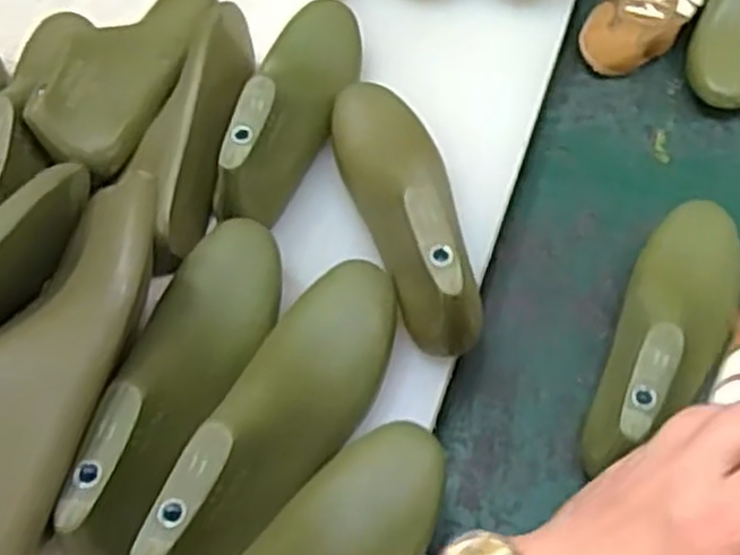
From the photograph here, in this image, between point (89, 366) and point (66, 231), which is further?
point (66, 231)

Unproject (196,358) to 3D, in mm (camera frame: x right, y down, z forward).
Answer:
(-120, 56, 591)

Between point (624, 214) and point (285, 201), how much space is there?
12.52 inches

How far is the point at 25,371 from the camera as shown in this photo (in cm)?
53.1

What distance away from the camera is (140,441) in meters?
0.549

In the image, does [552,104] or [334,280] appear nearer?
[334,280]

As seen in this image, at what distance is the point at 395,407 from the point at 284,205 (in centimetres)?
21.0

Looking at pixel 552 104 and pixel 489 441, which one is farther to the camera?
pixel 552 104

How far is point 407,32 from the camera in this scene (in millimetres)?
827

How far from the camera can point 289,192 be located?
73.0 centimetres

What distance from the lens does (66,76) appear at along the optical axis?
703 millimetres

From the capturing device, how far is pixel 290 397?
0.570m

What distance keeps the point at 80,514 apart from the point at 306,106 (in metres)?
0.388

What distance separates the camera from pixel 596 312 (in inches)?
28.71

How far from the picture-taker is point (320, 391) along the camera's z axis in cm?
58.8

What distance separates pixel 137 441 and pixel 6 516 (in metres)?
0.083

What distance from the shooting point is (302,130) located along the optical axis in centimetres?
73.0

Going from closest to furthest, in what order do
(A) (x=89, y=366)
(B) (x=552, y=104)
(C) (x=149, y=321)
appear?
(A) (x=89, y=366), (C) (x=149, y=321), (B) (x=552, y=104)

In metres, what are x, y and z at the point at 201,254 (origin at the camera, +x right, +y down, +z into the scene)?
(-0.132, -0.019, 0.667)

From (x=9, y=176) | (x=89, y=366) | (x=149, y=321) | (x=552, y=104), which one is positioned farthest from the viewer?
(x=552, y=104)

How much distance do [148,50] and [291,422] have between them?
1.270 feet

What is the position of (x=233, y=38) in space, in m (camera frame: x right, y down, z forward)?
(-0.125, -0.220, 0.759)

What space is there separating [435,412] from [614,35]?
18.58 inches
